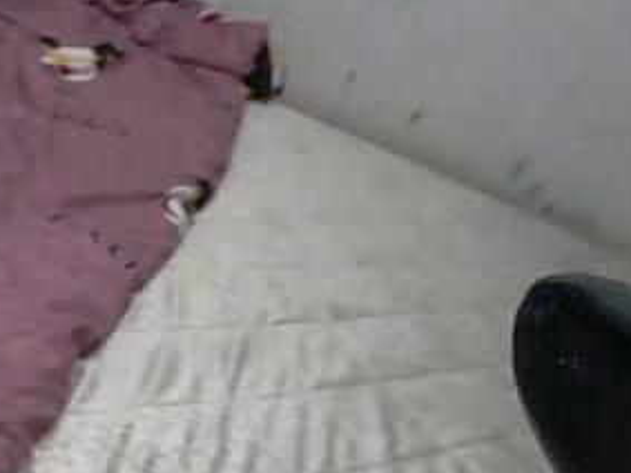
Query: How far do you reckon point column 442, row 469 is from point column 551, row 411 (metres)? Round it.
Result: 0.75 m
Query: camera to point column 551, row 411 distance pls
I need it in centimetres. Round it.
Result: 10 cm
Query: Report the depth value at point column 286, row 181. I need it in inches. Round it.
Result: 48 in
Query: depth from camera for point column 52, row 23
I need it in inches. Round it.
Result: 48 in
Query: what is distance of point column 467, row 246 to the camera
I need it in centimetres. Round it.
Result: 130 cm
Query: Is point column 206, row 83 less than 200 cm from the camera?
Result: yes
